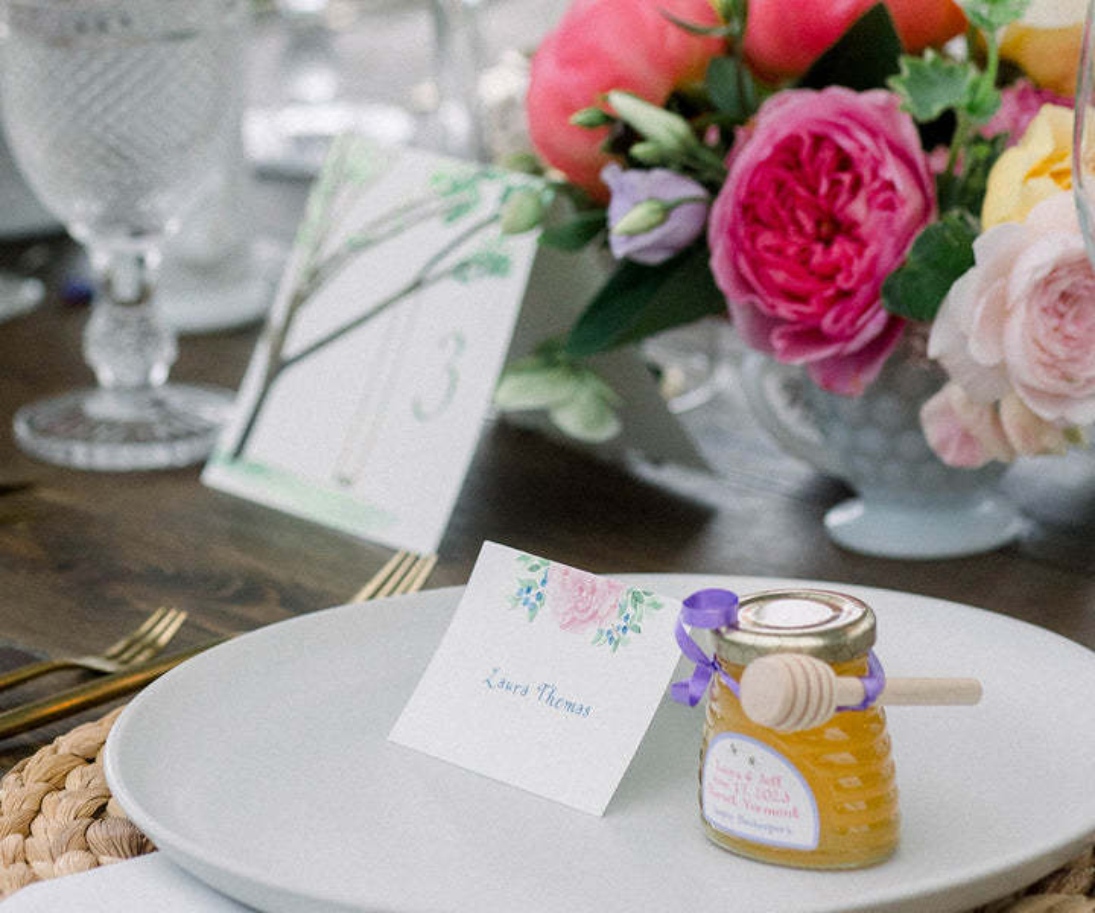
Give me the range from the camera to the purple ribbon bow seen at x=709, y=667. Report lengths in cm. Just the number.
62.5
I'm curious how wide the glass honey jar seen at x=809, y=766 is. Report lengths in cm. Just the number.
4.7
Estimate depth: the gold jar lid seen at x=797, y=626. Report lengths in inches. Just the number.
23.5
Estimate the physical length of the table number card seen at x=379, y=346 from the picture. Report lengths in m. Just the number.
0.166
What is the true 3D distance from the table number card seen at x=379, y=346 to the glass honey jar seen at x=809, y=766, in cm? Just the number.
46.6
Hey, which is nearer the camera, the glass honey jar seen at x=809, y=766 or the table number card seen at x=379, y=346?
glass honey jar
